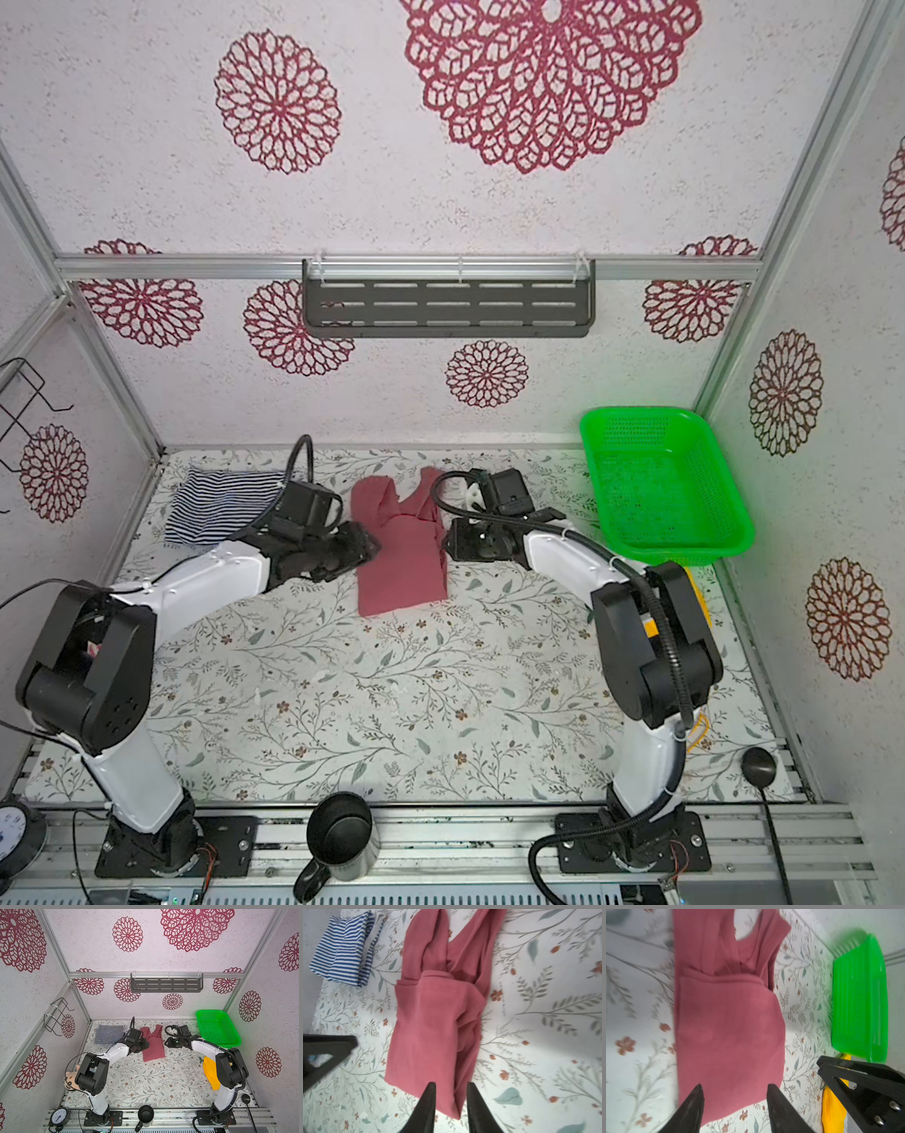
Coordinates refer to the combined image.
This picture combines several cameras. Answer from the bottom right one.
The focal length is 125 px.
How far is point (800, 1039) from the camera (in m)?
0.29
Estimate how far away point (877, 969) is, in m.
0.47
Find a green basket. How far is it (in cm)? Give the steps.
Location: (859, 996)
Edges: (858, 1057), (859, 934)
Apparent span = √((859 − 858)² + (1057 − 934)²) = 123 px
True span ≈ 37.2 cm
Distance from the camera = focal length × true span ÷ apparent span = 125 × 37.2 ÷ 123 = 37.8 cm
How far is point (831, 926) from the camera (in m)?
0.39
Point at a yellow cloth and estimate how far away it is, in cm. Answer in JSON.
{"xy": [832, 1107], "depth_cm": 35.7}
